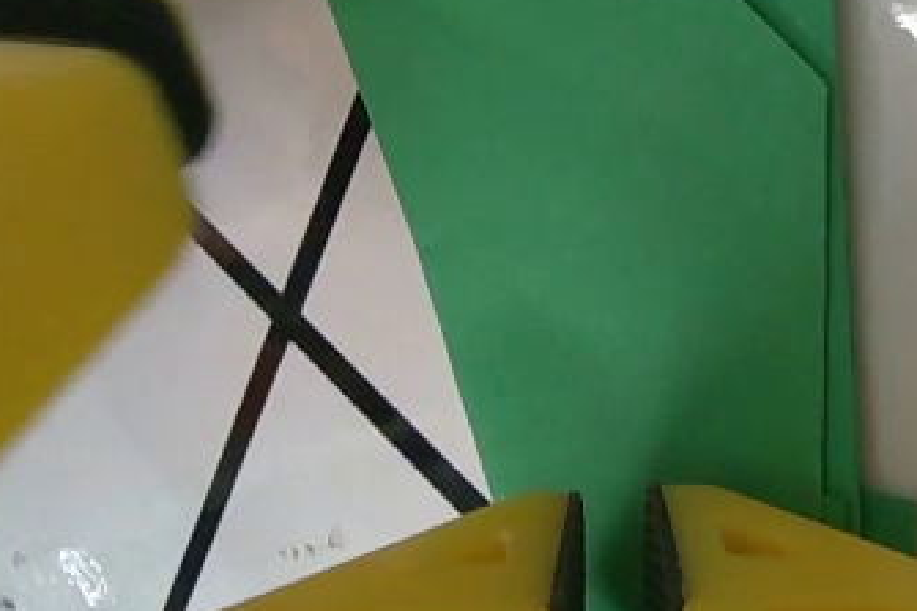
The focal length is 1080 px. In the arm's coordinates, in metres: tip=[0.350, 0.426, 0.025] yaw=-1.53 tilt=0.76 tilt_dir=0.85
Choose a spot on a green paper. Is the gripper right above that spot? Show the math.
Green paper: pixel (603, 135)
Going straight down, the gripper lands at: (660, 523)
Error right in the image ≈ -0.004 m
Error up in the image ≈ 0.036 m
Image right, in the arm's axes = (cos(yaw), sin(yaw)) = (cos(-1.53), sin(-1.53)) = (0.041, -0.999)
Image up, in the arm's axes = (-sin(yaw), cos(yaw)) = (0.999, 0.041)
Move = error right × image right + error up × image up = -0.004 × (0.041, -0.999) + 0.036 × (0.999, 0.041) = (0.036, 0.005) m
Goal = tip + move = (0.350, 0.426) + (0.036, 0.005) = (0.386, 0.431) m
Distance to move = √(0.036² + 0.005²) = 0.036 m
Lined up (within 0.02 m)? 0.036 ≥ 0.02, so no
